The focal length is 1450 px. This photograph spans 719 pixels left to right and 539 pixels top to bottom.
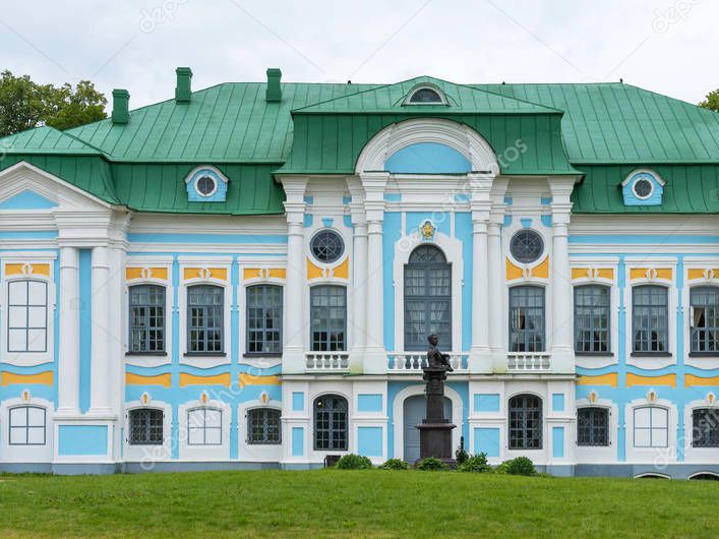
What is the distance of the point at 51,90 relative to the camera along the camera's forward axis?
5546 centimetres

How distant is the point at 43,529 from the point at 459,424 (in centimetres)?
1616

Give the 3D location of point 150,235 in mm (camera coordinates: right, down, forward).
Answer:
(-5589, -911, 38978)

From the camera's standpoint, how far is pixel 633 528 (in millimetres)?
23330

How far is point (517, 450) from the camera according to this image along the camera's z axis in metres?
37.6

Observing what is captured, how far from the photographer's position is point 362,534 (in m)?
22.8

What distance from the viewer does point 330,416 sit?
3807 cm

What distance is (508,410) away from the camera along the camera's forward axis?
37756mm

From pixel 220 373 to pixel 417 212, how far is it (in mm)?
6784

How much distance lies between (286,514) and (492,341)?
14.5 meters

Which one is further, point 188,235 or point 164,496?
point 188,235

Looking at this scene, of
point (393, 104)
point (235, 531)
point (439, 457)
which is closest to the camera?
point (235, 531)

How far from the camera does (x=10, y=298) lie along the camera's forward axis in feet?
125

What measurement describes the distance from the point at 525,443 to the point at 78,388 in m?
11.6

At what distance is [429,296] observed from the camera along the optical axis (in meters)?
38.4

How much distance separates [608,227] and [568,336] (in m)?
3.21

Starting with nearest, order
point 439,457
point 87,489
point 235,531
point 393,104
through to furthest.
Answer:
point 235,531, point 87,489, point 439,457, point 393,104

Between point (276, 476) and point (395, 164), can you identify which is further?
point (395, 164)

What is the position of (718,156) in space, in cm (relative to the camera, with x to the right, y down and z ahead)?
(984, -311, 3950)

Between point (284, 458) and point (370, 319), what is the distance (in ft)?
13.8

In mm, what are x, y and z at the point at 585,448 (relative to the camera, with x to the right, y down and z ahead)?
(6001, 4773, 38513)

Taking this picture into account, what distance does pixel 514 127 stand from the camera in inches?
1497

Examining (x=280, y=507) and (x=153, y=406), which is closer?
(x=280, y=507)
